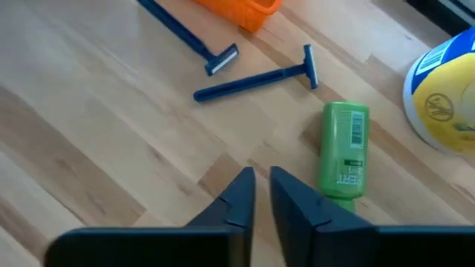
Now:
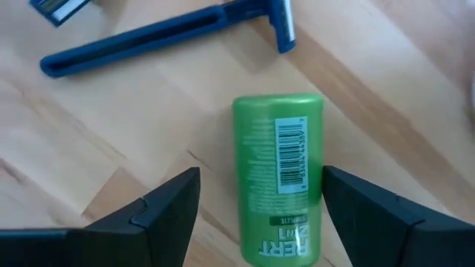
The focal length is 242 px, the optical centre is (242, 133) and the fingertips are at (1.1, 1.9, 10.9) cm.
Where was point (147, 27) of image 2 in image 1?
[247, 78]
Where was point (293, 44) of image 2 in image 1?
[317, 86]
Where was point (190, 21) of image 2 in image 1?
[270, 75]
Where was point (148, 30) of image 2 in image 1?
[248, 78]
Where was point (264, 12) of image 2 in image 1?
[303, 71]
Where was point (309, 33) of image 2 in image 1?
[323, 82]
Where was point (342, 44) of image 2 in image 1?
[339, 87]
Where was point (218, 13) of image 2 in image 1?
[282, 72]
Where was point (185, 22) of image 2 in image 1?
[267, 75]
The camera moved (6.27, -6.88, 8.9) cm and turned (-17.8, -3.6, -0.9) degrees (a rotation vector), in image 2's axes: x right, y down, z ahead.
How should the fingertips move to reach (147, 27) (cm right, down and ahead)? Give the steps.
Same point in image 1: (247, 78)
Lens distortion: small
Without the rotation = (247, 78) rotated by (17.8, 3.6, 0.9) degrees = (266, -10)
Disparity in x = 266 - 147 = 119 px
Pixels from centre = 266 - 242 = 24 px
Depth = (focal length × move right - pixels from centre × move ahead) / disparity = (242 × 6.27 - 24 × 8.9) / 119 = (1517.34 - 213.6) / 119 = 1303.74 / 119 = 11.0 cm
Right of the camera = (x - centre x) × depth / focal length = (147 - 242) × 11.0 / 242 = -4.3 cm
Down from the camera = (y - centre y) × depth / focal length = (27 - 133) × 11.0 / 242 = -4.8 cm
From the fingertips = (right, down, depth) - fingertips = (-4.3, -4.8, 11.0) - (1.1, 1.9, 10.9) = (-5.4, -6.7, 0.1) cm
Between the fingers? no
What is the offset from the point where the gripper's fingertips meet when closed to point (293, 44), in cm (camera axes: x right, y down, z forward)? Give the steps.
Same point in image 1: (317, 86)
Lens distortion: small
Without the rotation = (317, 86) rotated by (17.8, 3.6, 0.9) degrees = (346, -1)
Disparity in x = 346 - 293 = 53 px
Pixels from centre = 346 - 242 = 104 px
Depth = (focal length × move right - pixels from centre × move ahead) / disparity = (242 × 6.27 - 104 × 8.9) / 53 = (1517.34 - 925.6) / 53 = 591.74 / 53 = 11.2 cm
Right of the camera = (x - centre x) × depth / focal length = (293 - 242) × 11.2 / 242 = 2.4 cm
Down from the camera = (y - centre y) × depth / focal length = (44 - 133) × 11.2 / 242 = -4.1 cm
From the fingertips = (right, down, depth) - fingertips = (2.4, -4.1, 11.2) - (1.1, 1.9, 10.9) = (1.3, -6.0, 0.3) cm
Between the fingers? no
